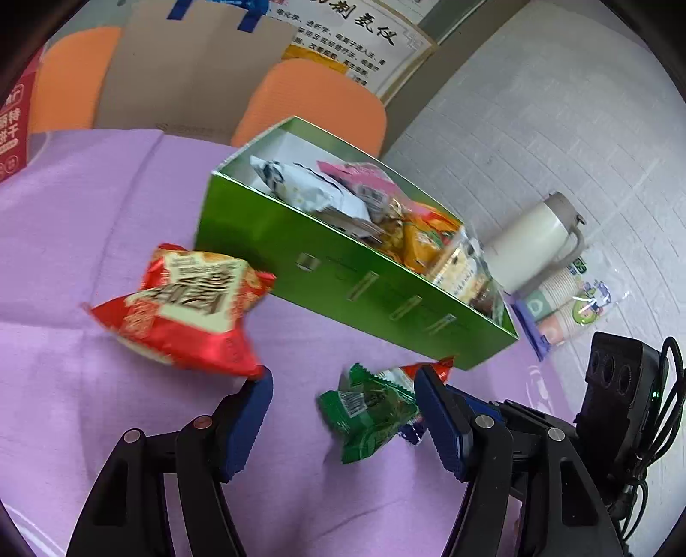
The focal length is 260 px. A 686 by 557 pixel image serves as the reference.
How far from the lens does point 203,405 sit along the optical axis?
111mm

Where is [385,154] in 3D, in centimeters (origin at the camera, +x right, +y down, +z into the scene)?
(17.1, -60.7, 96.5)

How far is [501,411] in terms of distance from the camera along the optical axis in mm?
156

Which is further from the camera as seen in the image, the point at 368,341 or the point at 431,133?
the point at 431,133

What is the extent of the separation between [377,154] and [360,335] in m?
0.586

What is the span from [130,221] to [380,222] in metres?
0.200

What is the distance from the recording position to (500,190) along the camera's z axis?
58.9 cm

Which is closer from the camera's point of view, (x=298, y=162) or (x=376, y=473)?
(x=376, y=473)

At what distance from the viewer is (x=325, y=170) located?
20.1 cm

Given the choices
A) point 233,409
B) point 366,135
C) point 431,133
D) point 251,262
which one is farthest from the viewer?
point 431,133

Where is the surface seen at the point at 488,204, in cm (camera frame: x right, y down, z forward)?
(40.2, -27.0, 62.1)

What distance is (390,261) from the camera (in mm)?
149

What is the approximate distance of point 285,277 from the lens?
164 millimetres

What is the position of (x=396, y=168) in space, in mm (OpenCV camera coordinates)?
(201, -514, 916)

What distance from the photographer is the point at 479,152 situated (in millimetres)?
633

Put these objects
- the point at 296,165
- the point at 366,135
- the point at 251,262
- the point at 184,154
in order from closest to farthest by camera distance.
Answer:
1. the point at 251,262
2. the point at 296,165
3. the point at 184,154
4. the point at 366,135

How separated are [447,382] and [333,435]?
0.430 ft

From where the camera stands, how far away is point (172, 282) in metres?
0.111

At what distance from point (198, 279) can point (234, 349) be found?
44 mm

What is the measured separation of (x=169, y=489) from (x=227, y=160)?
0.171 m

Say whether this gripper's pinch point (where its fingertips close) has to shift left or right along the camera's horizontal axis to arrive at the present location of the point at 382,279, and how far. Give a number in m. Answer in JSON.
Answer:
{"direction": "right", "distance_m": 0.023}

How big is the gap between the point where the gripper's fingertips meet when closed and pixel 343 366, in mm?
45

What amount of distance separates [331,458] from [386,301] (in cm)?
10.5

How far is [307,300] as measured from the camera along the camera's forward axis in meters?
0.179

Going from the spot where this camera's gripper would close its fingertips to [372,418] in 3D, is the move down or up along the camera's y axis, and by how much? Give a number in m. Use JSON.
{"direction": "down", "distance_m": 0.029}

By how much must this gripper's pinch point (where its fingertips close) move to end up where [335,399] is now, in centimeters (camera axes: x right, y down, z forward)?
(-0.5, 2.0, 1.0)
